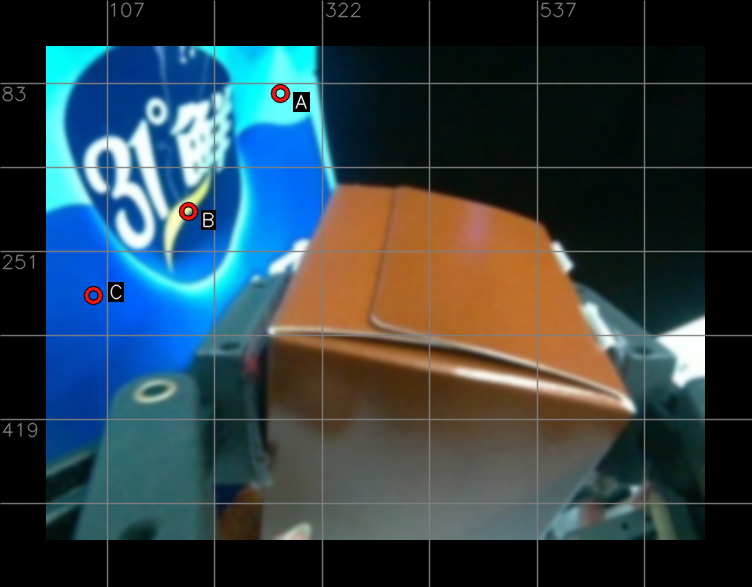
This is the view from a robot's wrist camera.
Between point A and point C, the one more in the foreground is point C.
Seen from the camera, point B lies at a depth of 12.6cm.
